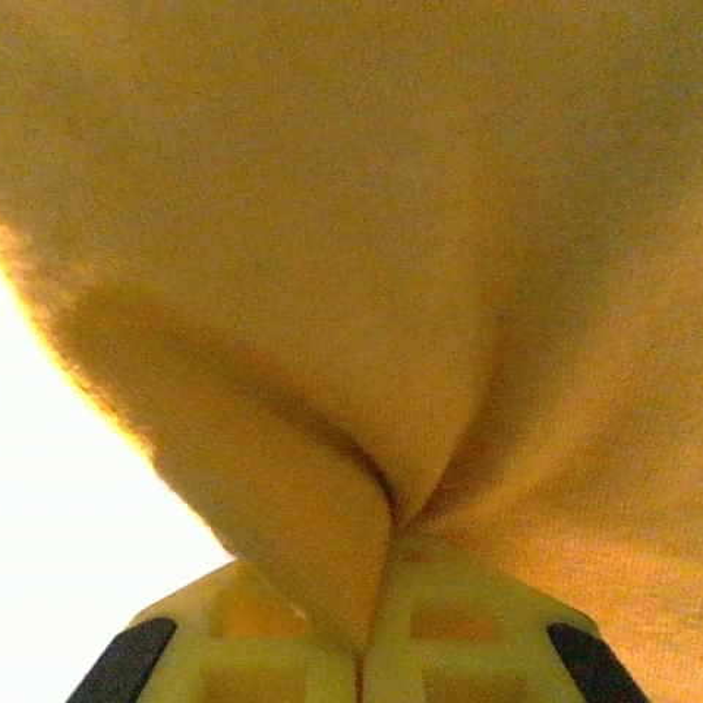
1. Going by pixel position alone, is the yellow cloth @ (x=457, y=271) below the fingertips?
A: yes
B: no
B: no
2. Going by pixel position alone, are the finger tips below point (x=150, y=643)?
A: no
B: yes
A: no
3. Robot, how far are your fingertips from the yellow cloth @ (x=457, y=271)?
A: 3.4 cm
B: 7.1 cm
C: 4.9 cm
C: 4.9 cm
